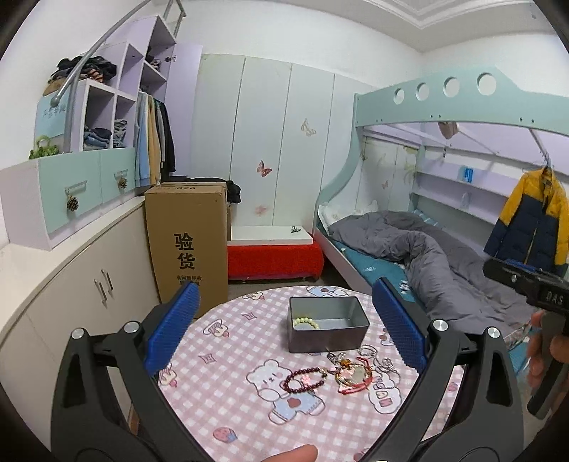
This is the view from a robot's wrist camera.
> How far back from the lens is the spot at pixel x=402, y=283?
1.09 metres
> The spot at pixel x=293, y=154 or the spot at pixel x=181, y=112, which one's closer?
the spot at pixel x=181, y=112
> Is the camera more than 0.8 metres away from the spot at pixel x=164, y=168?
yes
> How far away from the viewer does the spot at pixel x=323, y=234 sit?
1.82 metres
> distance from camera to the spot at pixel x=216, y=170?
1.68 metres
> How distant is the spot at pixel x=402, y=283 from the spot at pixel x=216, y=170?
1.56 metres
